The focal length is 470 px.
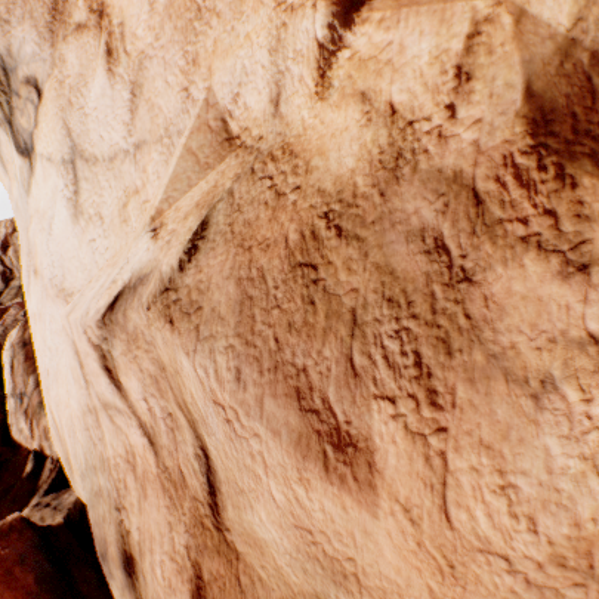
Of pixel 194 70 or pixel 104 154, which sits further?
pixel 104 154

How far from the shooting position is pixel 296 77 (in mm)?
3449

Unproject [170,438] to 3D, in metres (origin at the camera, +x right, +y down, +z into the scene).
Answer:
(-0.98, 1.07, 3.54)

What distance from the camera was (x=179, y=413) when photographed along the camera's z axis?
339cm

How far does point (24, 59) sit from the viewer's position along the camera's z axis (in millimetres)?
6787

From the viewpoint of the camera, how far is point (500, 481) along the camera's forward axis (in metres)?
2.09

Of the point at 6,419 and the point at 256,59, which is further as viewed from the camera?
the point at 6,419

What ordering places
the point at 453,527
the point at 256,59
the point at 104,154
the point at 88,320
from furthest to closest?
the point at 104,154, the point at 88,320, the point at 256,59, the point at 453,527

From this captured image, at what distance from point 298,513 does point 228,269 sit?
5.24ft

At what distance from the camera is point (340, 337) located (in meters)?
2.65

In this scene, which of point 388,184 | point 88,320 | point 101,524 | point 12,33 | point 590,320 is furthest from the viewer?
point 12,33

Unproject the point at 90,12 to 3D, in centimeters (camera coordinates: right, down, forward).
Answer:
(-247, -337, 583)

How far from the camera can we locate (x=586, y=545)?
1.90 metres

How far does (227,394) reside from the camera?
9.38 ft

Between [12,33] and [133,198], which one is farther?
[12,33]

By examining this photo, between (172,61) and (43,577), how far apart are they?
555 centimetres

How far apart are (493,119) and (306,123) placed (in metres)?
1.32

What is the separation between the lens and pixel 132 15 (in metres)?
4.93

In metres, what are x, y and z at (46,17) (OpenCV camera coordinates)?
(-3.35, -3.71, 6.51)

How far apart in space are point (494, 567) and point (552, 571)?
25cm

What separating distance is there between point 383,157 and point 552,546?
215cm

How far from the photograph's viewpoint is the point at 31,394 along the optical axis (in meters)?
9.54

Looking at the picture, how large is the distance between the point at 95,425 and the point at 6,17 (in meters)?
6.24
